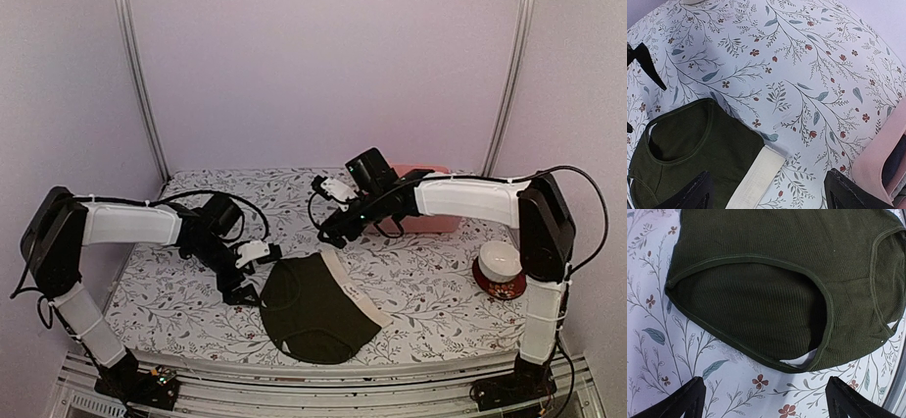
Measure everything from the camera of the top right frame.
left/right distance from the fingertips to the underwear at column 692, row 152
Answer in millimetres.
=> 115 to the left
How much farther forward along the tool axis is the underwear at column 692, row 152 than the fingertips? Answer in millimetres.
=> 86
